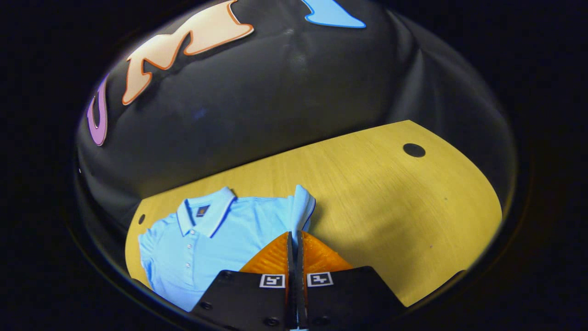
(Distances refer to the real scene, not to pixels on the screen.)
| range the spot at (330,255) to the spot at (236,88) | 0.317 meters. |
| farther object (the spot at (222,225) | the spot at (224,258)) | The spot at (222,225). |
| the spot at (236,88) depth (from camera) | 0.227 meters. |
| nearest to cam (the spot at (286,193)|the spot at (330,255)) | The spot at (330,255). |
